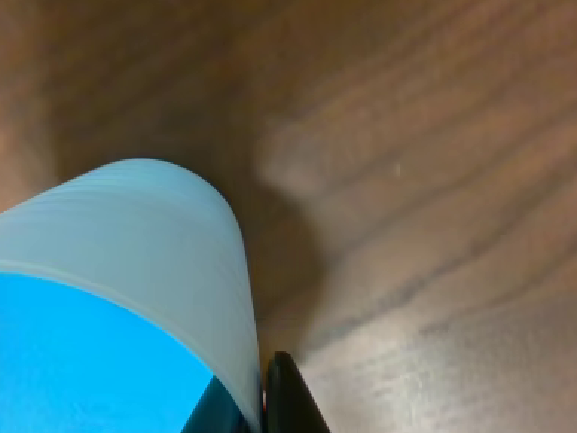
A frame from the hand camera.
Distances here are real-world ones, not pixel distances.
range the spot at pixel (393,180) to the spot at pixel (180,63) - 6.9cm
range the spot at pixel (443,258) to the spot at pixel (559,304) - 4.3cm
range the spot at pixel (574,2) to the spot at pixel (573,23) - 0.5cm
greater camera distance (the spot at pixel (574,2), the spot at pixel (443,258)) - the spot at pixel (443,258)
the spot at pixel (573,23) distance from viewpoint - 12.8cm
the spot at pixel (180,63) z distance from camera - 12.8cm
